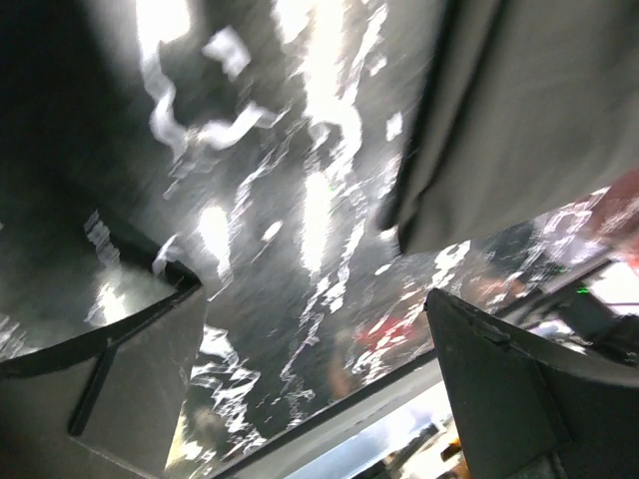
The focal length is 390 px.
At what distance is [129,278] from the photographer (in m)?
0.129

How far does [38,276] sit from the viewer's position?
0.364 feet

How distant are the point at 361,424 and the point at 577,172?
0.384 meters

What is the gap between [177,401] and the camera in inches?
4.75

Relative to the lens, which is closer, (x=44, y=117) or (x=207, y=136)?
(x=44, y=117)

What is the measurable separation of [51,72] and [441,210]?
0.494 ft

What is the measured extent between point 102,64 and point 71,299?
0.250 ft

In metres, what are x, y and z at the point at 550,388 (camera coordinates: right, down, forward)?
(0.046, 0.029, 0.078)

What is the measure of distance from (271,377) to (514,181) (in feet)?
0.587

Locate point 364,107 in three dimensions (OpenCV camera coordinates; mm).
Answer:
(15, -46, 130)

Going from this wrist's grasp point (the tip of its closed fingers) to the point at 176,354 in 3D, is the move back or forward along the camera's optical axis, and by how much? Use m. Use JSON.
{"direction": "back", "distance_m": 0.032}

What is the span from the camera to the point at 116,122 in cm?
9.3

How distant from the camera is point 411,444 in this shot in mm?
938

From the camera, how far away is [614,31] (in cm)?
15.6

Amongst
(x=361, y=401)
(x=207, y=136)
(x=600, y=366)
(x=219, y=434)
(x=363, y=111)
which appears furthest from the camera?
(x=361, y=401)

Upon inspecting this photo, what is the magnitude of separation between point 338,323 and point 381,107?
0.145 metres

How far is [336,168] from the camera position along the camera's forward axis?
143 mm

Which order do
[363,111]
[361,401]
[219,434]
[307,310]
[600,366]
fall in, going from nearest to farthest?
[600,366] → [363,111] → [307,310] → [219,434] → [361,401]

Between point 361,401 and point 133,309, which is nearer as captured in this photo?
point 133,309

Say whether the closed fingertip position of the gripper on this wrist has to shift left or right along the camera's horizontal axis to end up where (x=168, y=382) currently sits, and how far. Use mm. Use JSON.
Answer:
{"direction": "left", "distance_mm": 42}

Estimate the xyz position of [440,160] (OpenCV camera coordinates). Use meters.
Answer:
(0.050, -0.035, 0.162)

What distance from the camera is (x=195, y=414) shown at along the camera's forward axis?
0.745ft

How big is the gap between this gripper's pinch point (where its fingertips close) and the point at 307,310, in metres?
0.061

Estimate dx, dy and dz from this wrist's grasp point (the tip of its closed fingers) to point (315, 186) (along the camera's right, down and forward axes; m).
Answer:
(0.000, -0.040, -0.005)

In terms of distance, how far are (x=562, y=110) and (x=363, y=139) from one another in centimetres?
9.5

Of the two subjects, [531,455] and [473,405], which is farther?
[473,405]

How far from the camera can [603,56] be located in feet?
0.525
